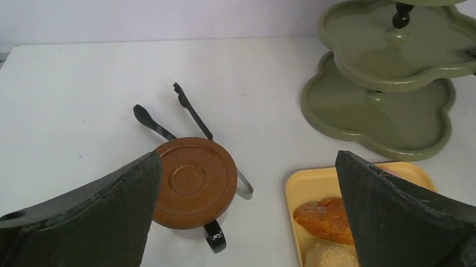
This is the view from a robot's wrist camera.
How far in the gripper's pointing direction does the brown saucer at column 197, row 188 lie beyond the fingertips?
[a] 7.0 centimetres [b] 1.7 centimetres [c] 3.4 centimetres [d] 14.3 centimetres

[a] 7.0 centimetres

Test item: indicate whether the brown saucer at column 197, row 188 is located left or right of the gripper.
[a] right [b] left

[b] left

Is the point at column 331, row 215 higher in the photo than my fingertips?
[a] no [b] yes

[a] no

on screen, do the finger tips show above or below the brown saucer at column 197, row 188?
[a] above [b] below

[a] above

